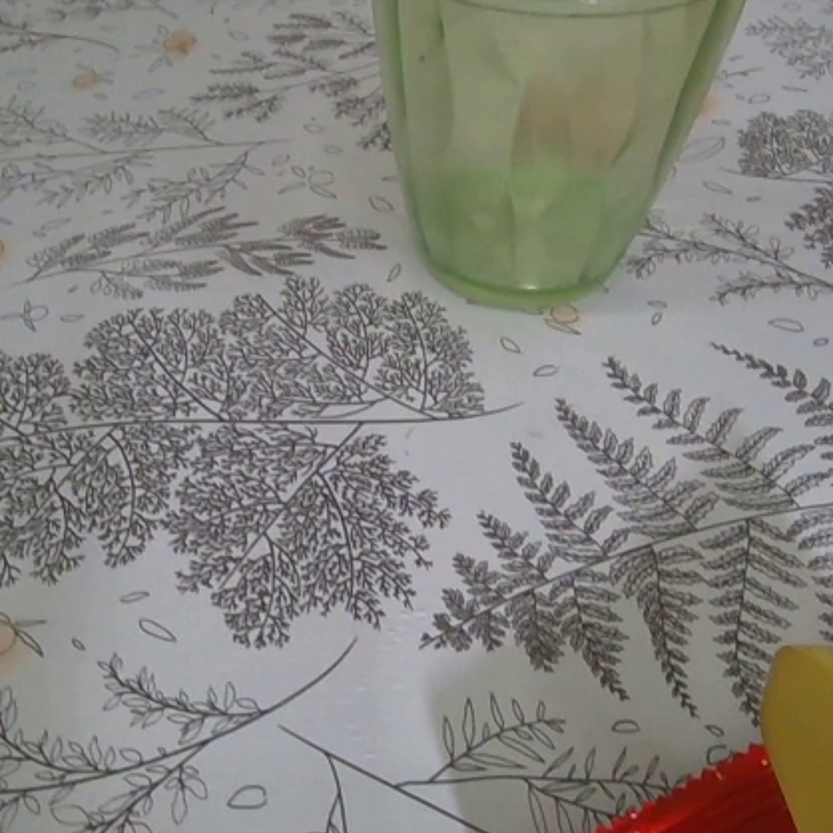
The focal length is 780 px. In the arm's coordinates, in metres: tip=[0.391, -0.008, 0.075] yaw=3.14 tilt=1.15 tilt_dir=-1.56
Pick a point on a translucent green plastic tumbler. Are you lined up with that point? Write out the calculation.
Translucent green plastic tumbler: pixel (560, 98)
Going straight down, the gripper lands at: (388, 811)
Error right in the image ~ 0.040 m
Error up in the image ~ 0.111 m
Image right, in the arm's axes = (cos(yaw), sin(yaw)) = (cos(3.14), sin(3.14)) = (-1.000, 0.002)
Image up, in the arm's axes = (-sin(yaw), cos(yaw)) = (-0.002, -1.000)
Move = error right * image right + error up * image up = 0.040 * (-1.000, 0.002) + 0.111 * (-0.002, -1.000) = (-0.040, -0.111) m
New position = tip + move = (0.391, -0.008) + (-0.040, -0.111) = (0.351, -0.119) m
Distance to move = sqrt((-0.040)**2 + (-0.111)**2) = 0.118 m
Lined up (within 0.02 m)? 0.118 >= 0.02, so no
